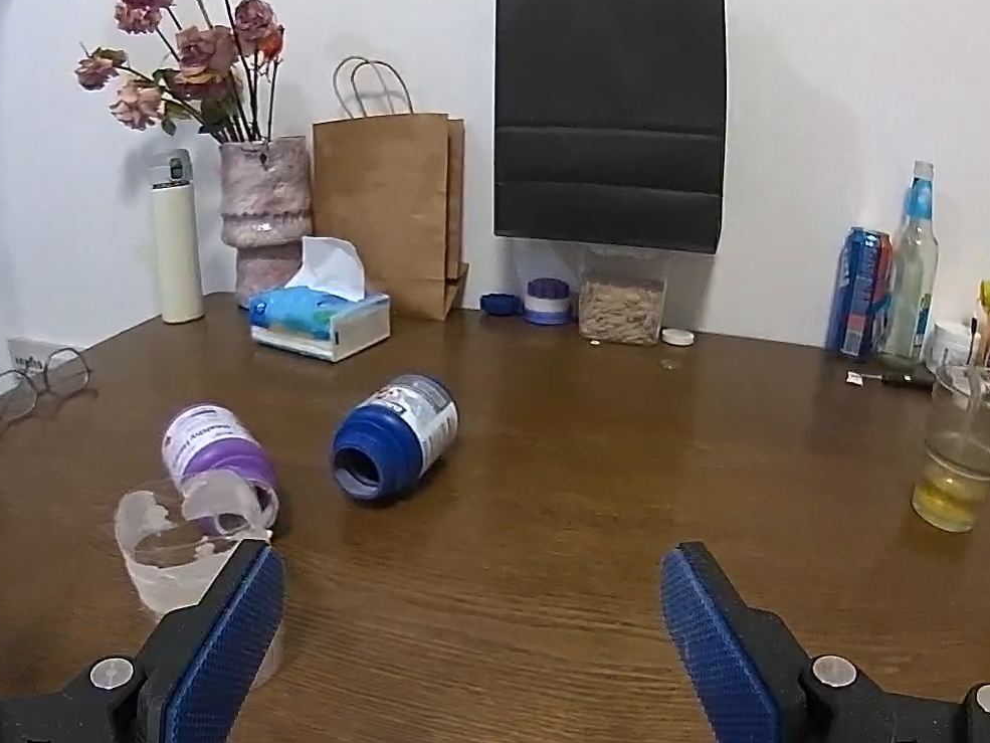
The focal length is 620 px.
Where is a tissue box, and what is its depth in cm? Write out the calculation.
Location: (362, 322)
Edge pixels: (275, 347), (390, 317)
Span in pixels = sqrt((390 - 275)**2 + (347 - 317)**2) = 119 px
Actual span ~ 13.4 cm
Distance from the camera = focal length * actual span / span in pixels = 620 * 13.4 / 119 = 69.8 cm
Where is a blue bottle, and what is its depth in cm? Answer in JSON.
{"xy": [390, 440], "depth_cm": 38.1}
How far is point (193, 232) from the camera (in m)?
0.761
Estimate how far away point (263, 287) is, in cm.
81.6
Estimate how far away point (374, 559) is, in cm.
34.9
